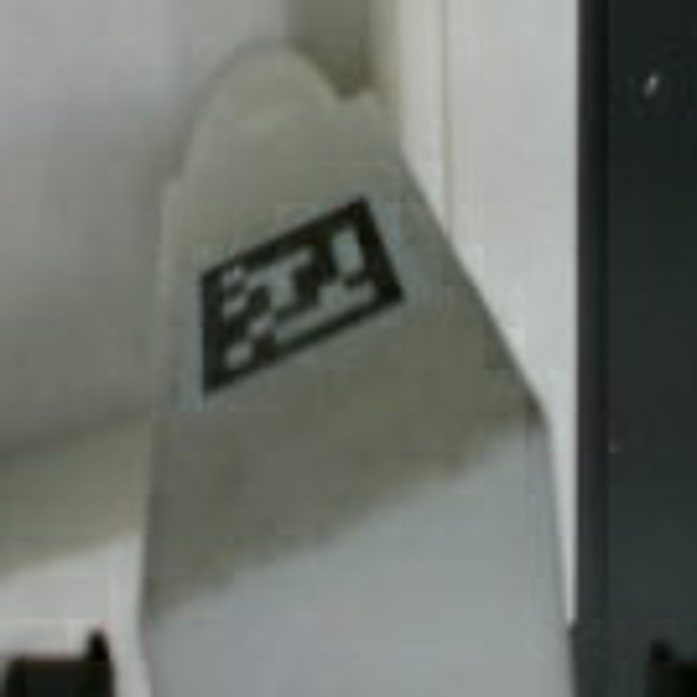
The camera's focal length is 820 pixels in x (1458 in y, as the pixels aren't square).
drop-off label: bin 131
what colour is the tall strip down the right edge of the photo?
it's a very dark grey, almost black.
How far is the spot at (299, 330) from where the picture was taken in inches? No need to be exact.
3
How far is the spot at (210, 631) located from the spot at (465, 91) in inches? No need to be exact.
3
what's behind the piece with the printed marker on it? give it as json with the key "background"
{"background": "plain whitish surfaces"}
From this vantage point, how far off is the spot at (465, 91) in inches? No need to be exact.
5
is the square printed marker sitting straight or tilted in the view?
tilted
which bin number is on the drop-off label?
the label says bin 131.
